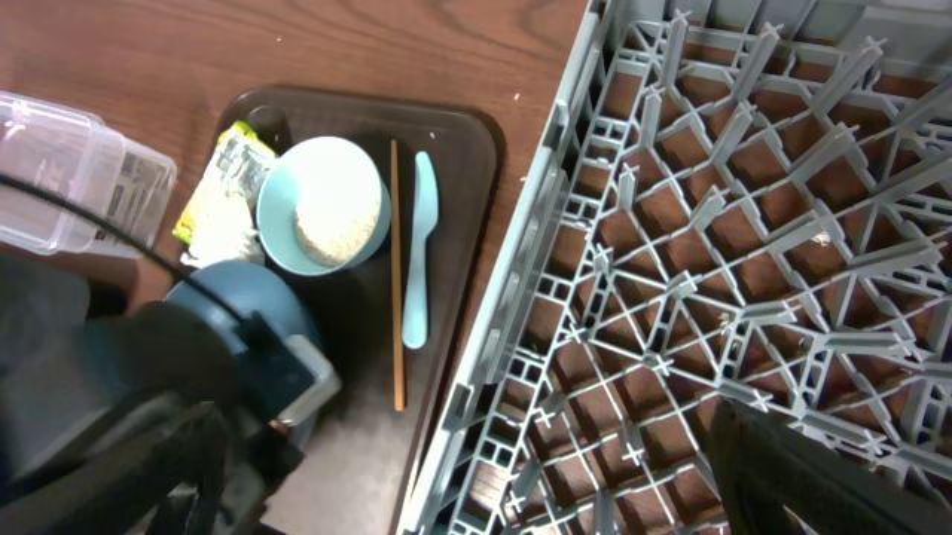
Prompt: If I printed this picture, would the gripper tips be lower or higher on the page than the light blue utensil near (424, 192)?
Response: In the picture, the gripper tips appear lower than the light blue utensil near (424, 192).

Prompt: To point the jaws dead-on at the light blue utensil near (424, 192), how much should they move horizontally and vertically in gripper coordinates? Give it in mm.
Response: The in-plane displacement from the gripper axis to the light blue utensil near (424, 192) amounts to 43 mm to the left and 48 mm down.

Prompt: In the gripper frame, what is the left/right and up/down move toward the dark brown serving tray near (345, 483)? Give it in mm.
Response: Go 109 mm to the left and 269 mm down.

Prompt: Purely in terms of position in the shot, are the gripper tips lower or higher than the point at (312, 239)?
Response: In the shot, the gripper tips appear lower than the point at (312, 239).

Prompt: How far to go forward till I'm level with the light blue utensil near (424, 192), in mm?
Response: About 341 mm along the axis.

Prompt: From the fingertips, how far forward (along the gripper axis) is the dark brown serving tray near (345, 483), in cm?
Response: About 22.3 cm along the axis.

